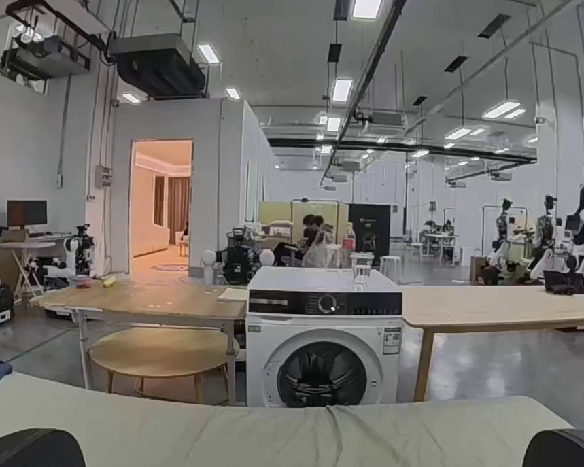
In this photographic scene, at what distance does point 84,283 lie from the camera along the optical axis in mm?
1804

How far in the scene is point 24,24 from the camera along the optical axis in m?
3.896

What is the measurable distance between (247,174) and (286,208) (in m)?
1.230

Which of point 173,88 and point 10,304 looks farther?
point 173,88

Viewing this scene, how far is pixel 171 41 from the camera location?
478.6 centimetres

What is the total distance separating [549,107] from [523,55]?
151.8cm

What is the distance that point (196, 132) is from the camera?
20.922 ft

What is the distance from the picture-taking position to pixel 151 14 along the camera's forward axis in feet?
21.691

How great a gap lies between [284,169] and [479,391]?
6.854 meters

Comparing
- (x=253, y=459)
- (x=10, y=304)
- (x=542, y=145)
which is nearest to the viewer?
(x=253, y=459)

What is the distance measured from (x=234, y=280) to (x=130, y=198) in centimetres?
444.9

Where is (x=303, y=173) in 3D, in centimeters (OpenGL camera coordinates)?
(25.4, 133.3, -853.6)

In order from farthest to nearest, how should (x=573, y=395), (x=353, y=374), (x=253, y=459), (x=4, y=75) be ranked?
1. (x=4, y=75)
2. (x=573, y=395)
3. (x=353, y=374)
4. (x=253, y=459)

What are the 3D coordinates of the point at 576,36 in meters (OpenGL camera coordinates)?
(5.098, 3.627, -5.157)

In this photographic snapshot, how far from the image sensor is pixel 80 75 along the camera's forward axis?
557.4 cm

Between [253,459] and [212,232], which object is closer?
[253,459]

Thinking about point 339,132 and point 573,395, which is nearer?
point 573,395

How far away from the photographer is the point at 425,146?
7.982 m

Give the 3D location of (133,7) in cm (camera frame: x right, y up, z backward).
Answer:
(-281.9, 400.7, -576.5)

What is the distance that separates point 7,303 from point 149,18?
243.05 inches

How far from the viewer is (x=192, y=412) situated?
0.981 meters

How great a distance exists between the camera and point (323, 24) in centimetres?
718.0

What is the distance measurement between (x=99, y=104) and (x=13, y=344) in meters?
4.503
